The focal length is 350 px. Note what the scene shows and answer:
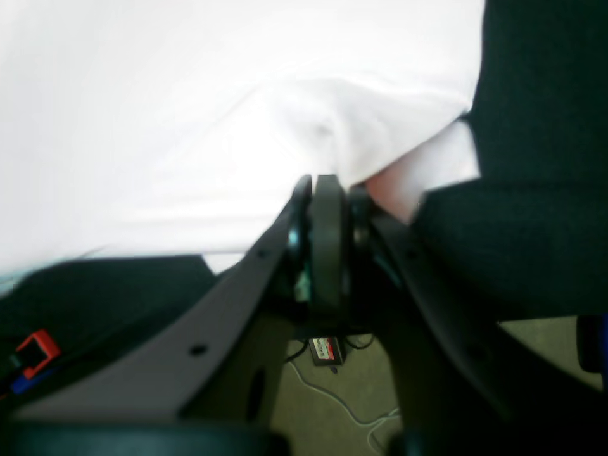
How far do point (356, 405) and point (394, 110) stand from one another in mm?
1142

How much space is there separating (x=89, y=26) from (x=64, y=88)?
0.047 metres

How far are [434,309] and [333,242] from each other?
3.2cm

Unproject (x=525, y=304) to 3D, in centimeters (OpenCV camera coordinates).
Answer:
(12.8, 4.4, 18.9)

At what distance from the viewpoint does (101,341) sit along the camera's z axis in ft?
1.012

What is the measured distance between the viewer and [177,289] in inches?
10.57

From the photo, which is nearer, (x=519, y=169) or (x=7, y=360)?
(x=519, y=169)

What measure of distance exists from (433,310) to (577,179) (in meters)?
0.159

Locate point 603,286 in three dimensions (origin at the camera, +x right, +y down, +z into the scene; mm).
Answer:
(163, 32, 173)

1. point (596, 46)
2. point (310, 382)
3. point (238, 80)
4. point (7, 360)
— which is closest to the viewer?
point (596, 46)

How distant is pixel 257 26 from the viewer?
20.0 centimetres

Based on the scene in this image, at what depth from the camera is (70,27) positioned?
0.790 feet

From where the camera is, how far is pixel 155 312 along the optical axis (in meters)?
0.281

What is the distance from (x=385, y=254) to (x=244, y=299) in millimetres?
35

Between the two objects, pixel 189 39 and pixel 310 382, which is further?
pixel 310 382

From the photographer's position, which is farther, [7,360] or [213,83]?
[7,360]

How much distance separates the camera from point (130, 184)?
25.7 cm

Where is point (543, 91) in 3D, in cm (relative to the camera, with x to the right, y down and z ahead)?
(11.9, -6.8, 16.1)

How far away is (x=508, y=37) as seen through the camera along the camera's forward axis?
161mm

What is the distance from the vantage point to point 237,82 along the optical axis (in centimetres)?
21.3

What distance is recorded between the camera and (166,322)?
0.279m

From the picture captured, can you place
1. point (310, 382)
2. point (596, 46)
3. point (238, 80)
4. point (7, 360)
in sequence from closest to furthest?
point (596, 46) → point (238, 80) → point (7, 360) → point (310, 382)

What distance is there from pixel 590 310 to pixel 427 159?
0.125 metres
